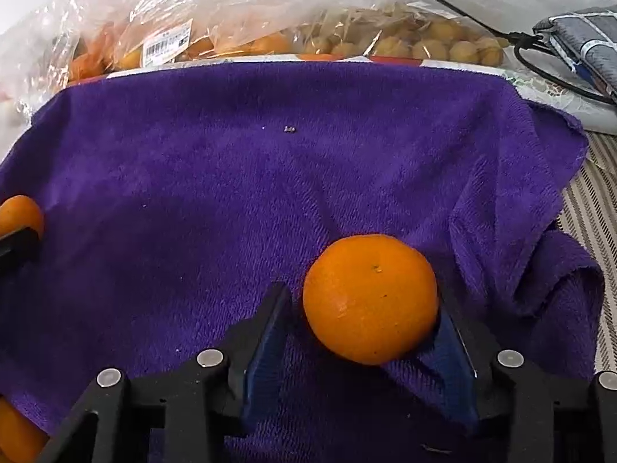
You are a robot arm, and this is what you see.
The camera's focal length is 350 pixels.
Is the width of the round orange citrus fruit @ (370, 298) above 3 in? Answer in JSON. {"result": false}
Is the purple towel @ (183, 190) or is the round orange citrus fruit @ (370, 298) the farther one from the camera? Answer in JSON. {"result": "purple towel"}
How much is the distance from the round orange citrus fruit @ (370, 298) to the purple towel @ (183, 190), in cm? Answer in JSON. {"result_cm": 12.6}
